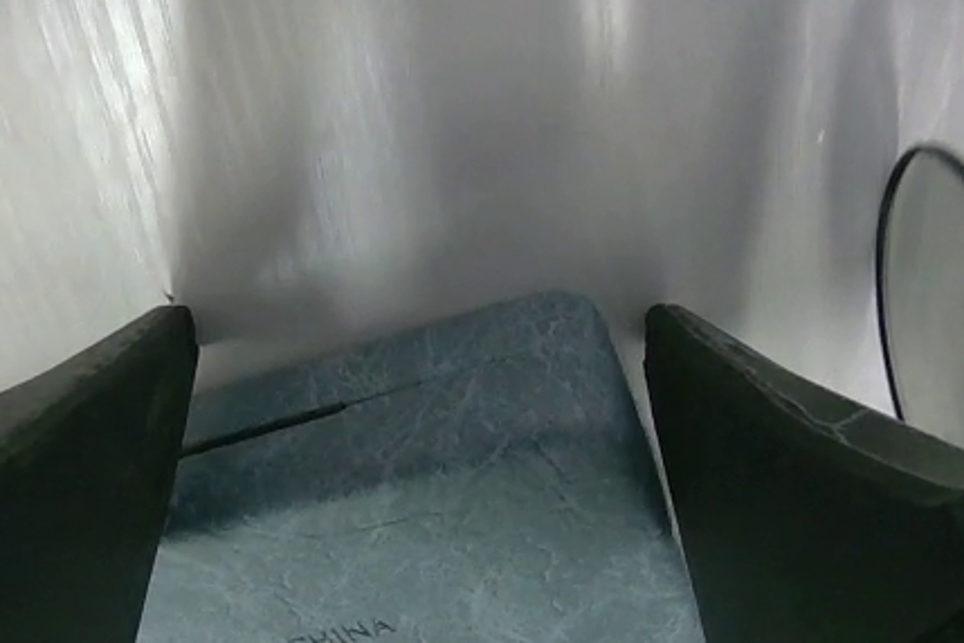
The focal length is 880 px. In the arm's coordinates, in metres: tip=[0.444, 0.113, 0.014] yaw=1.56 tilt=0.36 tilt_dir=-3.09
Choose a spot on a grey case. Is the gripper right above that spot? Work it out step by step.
Grey case: pixel (416, 536)
Going straight down, the gripper lands at: (418, 322)
Gap right in the picture ≈ 0.000 m
Gap up in the picture ≈ -0.017 m
Picture right, in the arm's axes = (cos(yaw), sin(yaw)) = (cos(1.56), sin(1.56)) = (0.011, 1.000)
Picture up, in the arm's axes = (-sin(yaw), cos(yaw)) = (-1.000, 0.011)
Move = gap right · picture right + gap up · picture up = 0.000 · (0.011, 1.000) + (-0.017) · (-1.000, 0.011) = (0.017, 0.000) m
New position = tip + move = (0.444, 0.113) + (0.017, 0.000) = (0.461, 0.113) m
Length of the move = √(0.017² + 0.000²) = 0.017 m
Lined up (within 0.02 m)? 0.017 < 0.02, so yes
